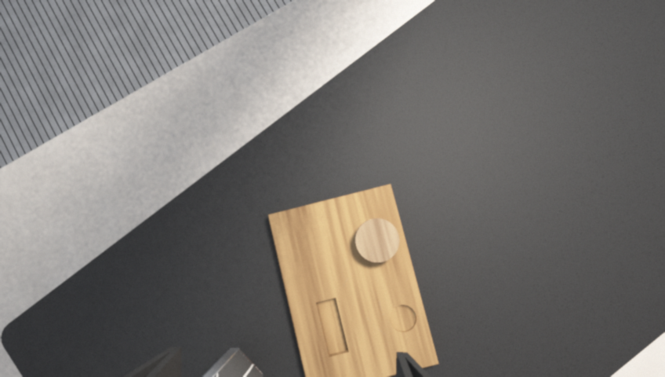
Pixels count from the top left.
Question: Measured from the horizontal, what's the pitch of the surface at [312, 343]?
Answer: 0°

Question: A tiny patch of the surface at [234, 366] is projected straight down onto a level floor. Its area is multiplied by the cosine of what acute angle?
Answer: 73°

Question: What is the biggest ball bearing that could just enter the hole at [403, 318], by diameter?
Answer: 0.8 inches

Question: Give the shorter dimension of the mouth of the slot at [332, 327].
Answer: 0.6 inches

